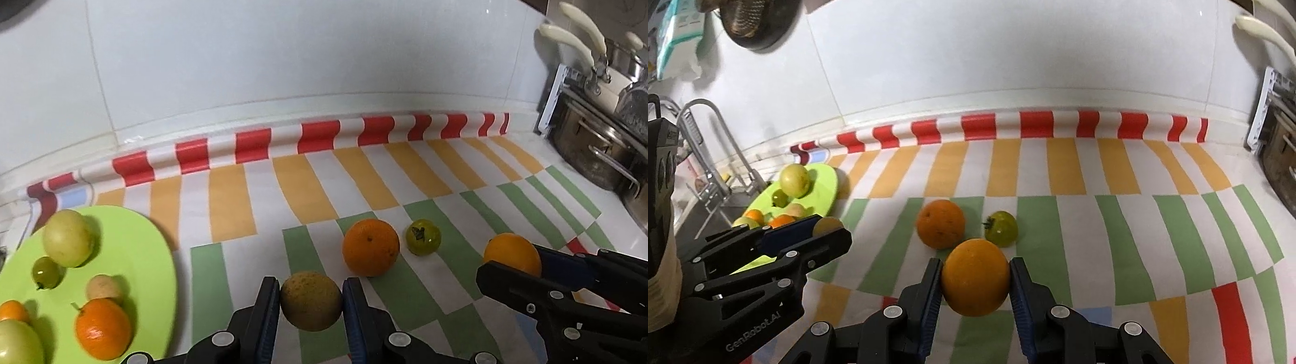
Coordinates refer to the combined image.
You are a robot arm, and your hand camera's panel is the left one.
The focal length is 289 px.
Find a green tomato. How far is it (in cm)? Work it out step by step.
Location: (423, 237)
Endpoints: (409, 251), (435, 225)
Size in pixels = sqrt((435 - 409)**2 + (251 - 225)**2) = 37 px
Physical size ~ 2.9 cm
Distance = focal length * physical size / size in pixels = 289 * 2.9 / 37 = 22.7 cm
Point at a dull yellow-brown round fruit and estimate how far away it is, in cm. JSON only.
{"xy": [311, 300], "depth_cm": 10.8}
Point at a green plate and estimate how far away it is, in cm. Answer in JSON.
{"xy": [145, 249], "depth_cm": 19.8}
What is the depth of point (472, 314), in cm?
18.3
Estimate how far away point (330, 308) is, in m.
0.109
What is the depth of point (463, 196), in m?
0.285
